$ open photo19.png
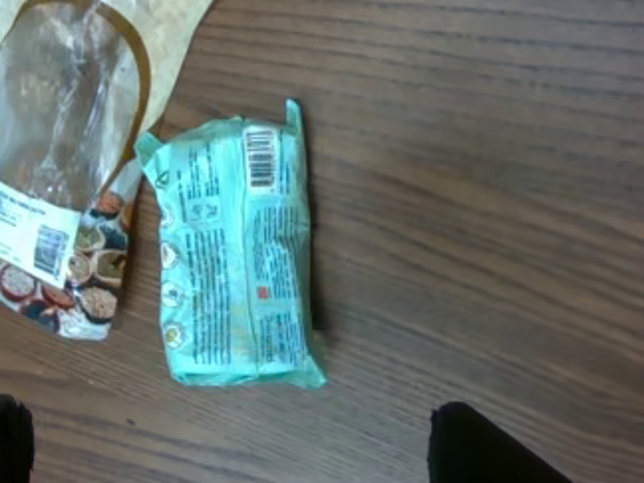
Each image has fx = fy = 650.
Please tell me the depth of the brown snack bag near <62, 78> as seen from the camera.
10.8 in.
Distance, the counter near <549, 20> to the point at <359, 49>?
3.0 in.
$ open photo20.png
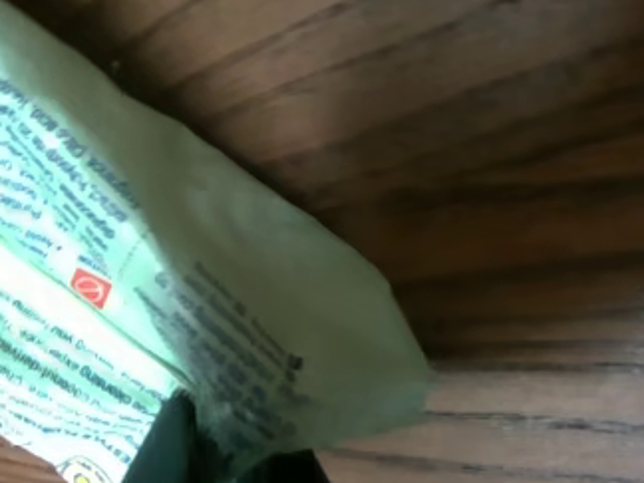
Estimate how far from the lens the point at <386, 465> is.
4.4 in.
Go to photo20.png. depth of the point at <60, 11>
3.8 in.
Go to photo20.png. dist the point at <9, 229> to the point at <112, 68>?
1.2 in.
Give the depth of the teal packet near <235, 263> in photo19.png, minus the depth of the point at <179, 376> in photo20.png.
7.5 in.
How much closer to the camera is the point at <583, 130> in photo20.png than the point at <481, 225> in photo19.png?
8.2 in.
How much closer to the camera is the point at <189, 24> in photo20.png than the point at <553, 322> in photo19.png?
7.8 in.
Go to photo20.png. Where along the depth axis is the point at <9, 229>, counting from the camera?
3.8 in.
